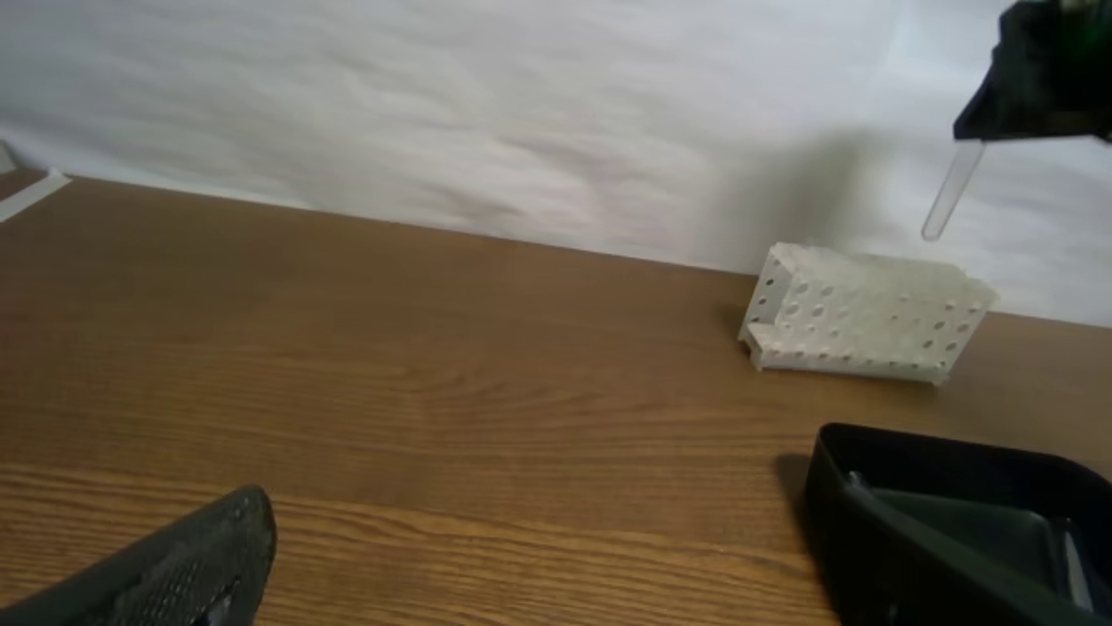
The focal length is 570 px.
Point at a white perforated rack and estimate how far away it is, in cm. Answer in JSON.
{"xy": [855, 313], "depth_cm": 45.8}
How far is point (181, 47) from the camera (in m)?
0.553
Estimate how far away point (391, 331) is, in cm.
44.9
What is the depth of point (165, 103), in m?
0.581
